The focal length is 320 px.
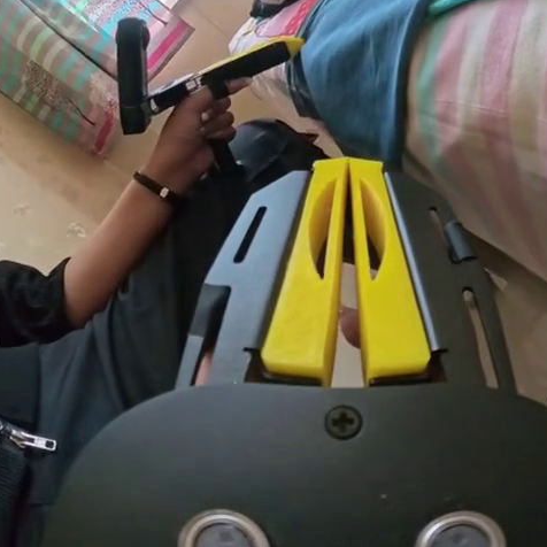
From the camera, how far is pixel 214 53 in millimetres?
1334

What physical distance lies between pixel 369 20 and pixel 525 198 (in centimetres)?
20.5

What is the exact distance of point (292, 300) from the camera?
0.254 feet

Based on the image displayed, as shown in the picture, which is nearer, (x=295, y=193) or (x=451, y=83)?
(x=295, y=193)

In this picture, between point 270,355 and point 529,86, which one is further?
point 529,86

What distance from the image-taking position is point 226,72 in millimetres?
289

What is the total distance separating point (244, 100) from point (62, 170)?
952 mm

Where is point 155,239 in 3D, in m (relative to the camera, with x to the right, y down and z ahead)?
(-0.137, -0.033, 0.369)

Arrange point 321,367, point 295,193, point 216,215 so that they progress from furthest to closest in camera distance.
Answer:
point 216,215 > point 295,193 > point 321,367

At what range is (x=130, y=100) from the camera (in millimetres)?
293

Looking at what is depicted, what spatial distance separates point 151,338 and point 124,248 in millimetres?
111

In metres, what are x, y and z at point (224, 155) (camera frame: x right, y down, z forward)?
(-0.060, -0.131, 0.355)

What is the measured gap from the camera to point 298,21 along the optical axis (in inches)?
15.90

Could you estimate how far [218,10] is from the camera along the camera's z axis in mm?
1210

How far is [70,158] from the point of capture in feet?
4.531

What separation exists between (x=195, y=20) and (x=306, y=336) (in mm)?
1711

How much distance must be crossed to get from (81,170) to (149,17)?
2.567ft

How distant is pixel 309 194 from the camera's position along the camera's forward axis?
99 millimetres

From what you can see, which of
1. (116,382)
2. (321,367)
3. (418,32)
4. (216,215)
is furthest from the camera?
(216,215)

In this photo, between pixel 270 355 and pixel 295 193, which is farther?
pixel 295 193

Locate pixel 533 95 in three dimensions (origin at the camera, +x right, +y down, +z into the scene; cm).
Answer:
(12.1, -7.6, 10.0)

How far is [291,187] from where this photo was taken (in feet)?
0.330

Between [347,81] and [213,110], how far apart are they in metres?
0.148
